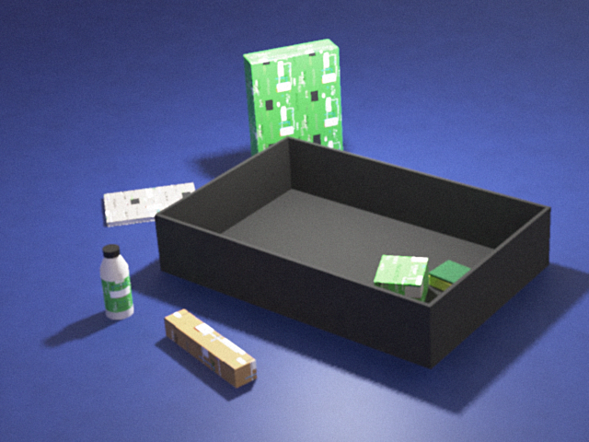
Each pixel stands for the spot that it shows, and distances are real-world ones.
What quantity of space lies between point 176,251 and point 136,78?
3.335 feet

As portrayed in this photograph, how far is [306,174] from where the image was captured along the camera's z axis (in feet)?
9.119

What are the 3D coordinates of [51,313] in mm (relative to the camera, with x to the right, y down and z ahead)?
(-437, 166, 2448)

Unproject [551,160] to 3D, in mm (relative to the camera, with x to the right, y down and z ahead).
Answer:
(543, -127, 2875)

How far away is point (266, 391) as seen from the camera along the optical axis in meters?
2.196

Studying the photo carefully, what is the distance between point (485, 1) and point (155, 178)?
51.20 inches

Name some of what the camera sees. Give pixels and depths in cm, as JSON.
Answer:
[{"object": "bottle", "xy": [115, 284], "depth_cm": 238.2}]

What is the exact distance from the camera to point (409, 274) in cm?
237.1

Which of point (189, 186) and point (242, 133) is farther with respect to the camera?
point (242, 133)

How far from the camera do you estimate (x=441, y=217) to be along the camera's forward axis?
2.602 m

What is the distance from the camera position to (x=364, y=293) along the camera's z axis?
2.247 m

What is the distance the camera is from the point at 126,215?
107.96 inches

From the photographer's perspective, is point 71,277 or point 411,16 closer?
point 71,277

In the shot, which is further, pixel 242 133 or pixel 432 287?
pixel 242 133

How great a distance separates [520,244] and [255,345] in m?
0.495

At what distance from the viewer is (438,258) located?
2536 millimetres

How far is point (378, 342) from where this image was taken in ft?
7.461

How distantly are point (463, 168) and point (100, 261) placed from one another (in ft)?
2.610
